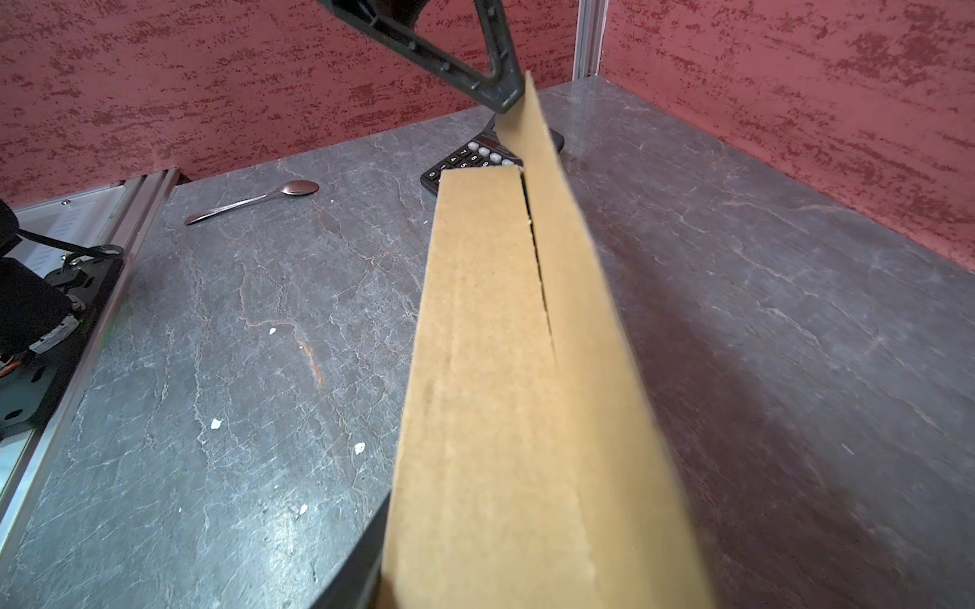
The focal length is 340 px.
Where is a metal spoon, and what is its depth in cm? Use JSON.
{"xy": [299, 187], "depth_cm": 45.3}
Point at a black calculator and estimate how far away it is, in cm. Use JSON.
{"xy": [482, 153], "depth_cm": 42.6}
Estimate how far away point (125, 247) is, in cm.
40.9
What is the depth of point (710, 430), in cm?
22.0
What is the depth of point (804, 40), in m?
0.356
